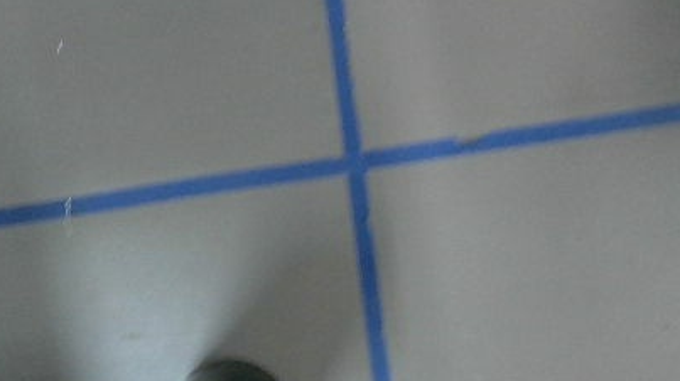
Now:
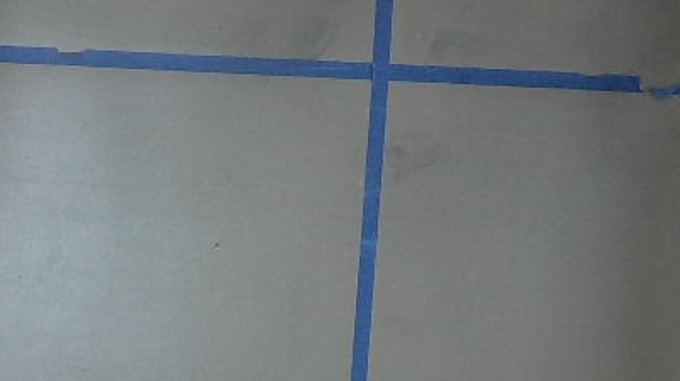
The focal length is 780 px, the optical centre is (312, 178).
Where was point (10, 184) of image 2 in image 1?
[423, 299]
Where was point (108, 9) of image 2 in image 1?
[506, 83]
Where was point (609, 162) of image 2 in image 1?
out of view
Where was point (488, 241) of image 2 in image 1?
out of view
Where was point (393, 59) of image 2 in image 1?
out of view
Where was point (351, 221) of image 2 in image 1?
out of view
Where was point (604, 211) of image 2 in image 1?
out of view
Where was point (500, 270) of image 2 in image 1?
out of view
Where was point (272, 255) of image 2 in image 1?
out of view
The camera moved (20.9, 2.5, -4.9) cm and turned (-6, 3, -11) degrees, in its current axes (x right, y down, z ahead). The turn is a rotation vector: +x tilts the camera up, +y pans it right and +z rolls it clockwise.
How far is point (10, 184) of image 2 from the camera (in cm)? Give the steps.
In image 1: (423, 299)
Lens distortion: small
Corrected for the turn = (423, 299) rotated by (6, -3, 11) degrees = (364, 231)
Shift in x = 364 − 10 = 354 px
Pixels from centre = 364 − 312 = 52 px
Depth = (focal length × move right − pixels from centre × move ahead) ÷ shift = (780 × 20.9 − 52 × (-4.9)) ÷ 354 = (16302 − (-254.8)) ÷ 354 = 16556.8 ÷ 354 = 46.8 cm
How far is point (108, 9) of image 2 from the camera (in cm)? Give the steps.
In image 1: (506, 83)
Lens distortion: small
Corrected for the turn = (506, 83) rotated by (6, -3, 11) degrees = (488, 36)
Shift in x = 488 − 108 = 380 px
Pixels from centre = 488 − 312 = 176 px
Depth = (focal length × move right − pixels from centre × move ahead) ÷ shift = (780 × 20.9 − 176 × (-4.9)) ÷ 380 = (16302 − (-862.4)) ÷ 380 = 17164.4 ÷ 380 = 45.2 cm
